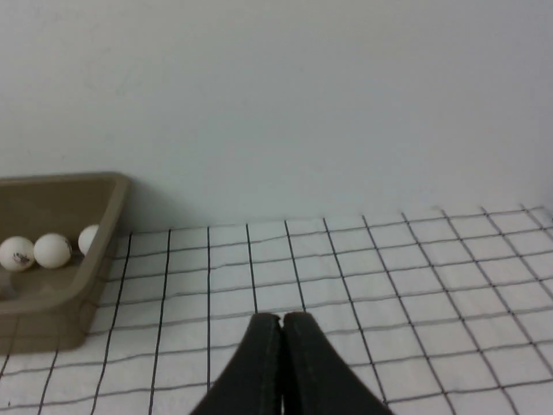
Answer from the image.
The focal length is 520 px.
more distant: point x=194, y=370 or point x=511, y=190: point x=511, y=190
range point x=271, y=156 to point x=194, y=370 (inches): 10
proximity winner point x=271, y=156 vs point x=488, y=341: point x=488, y=341
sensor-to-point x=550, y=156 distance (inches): 24
